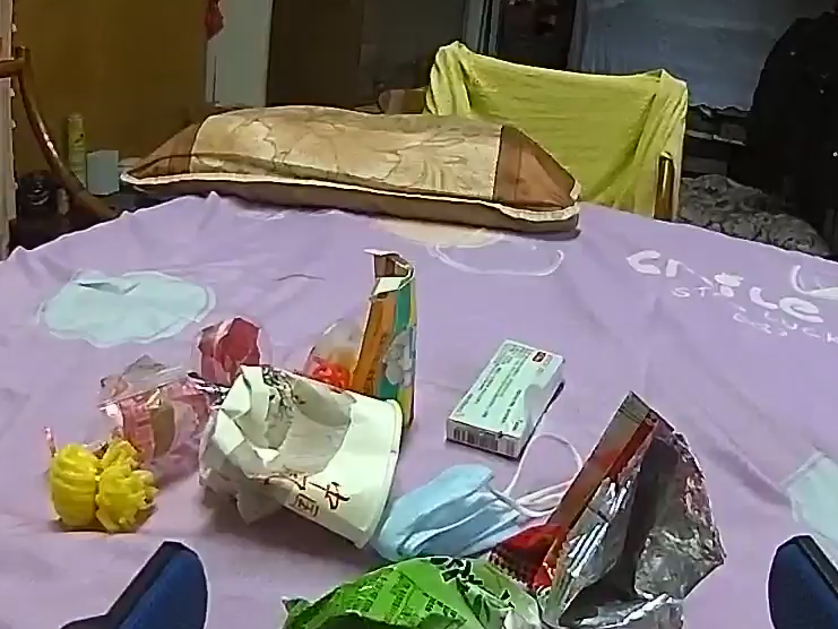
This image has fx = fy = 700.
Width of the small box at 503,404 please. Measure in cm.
4.6

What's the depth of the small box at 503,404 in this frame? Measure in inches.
16.4

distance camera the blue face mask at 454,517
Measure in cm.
30.7

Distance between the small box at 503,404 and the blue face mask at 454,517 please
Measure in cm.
12.1

